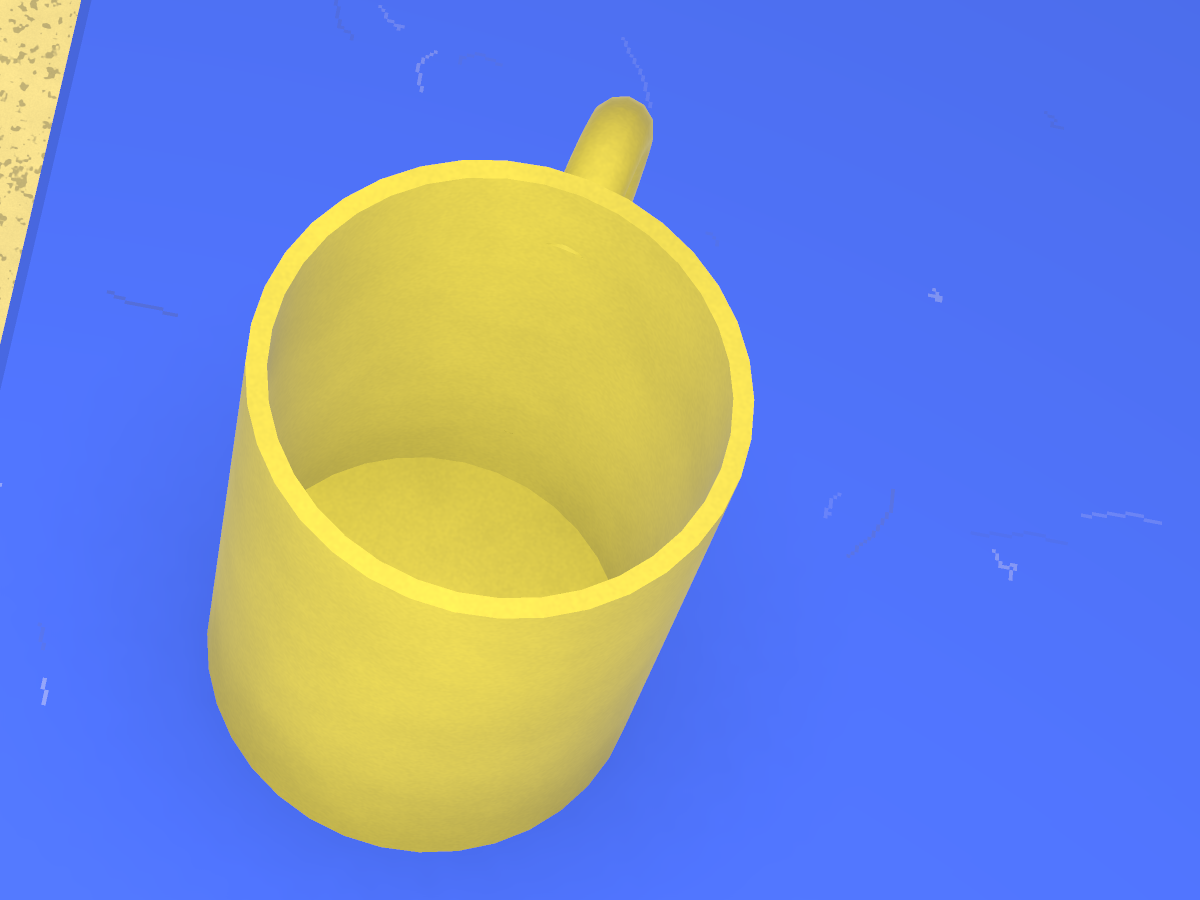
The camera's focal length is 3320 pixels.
[INFO] camera-to-mug at (476, 463) distance: 560 mm
[INFO] closer one (the surface at (238, 526), the surface at (931, 500)): the surface at (238, 526)
[INFO] the surface at (264, 258) camera distance: 576 mm
[INFO] viewer distance to the surface at (226, 529): 497 mm
